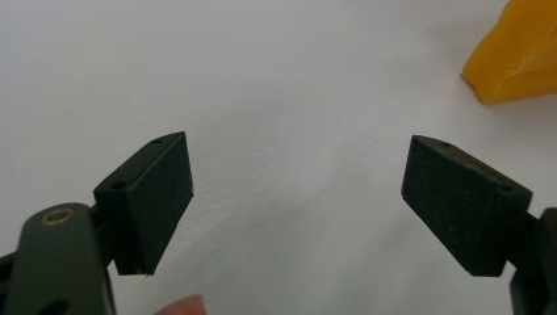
Q: Nearer to camera: pixel (145, 235), or pixel (397, 143)?
A: Pixel (145, 235) is closer to the camera.
Q: Estimate how far pixel (474, 202) lies from pixel (397, 143) in the physical scene. Answer in cm.
A: Roughly 7.7 cm in a straight line.
Q: Which is nearer in depth, pixel (474, 202) or pixel (280, 243)?
A: Pixel (474, 202) is closer.
Q: Measure pixel (352, 239) to pixel (145, 235), straight line. Answer in cm.
A: About 8.6 cm apart.
Q: Find the distance between pixel (352, 239) and the camera. Answer in cm.
A: Around 12.4 cm.
Q: Which one is farther, camera-wise: pixel (20, 50) or pixel (55, 112)?
A: It's pixel (20, 50).
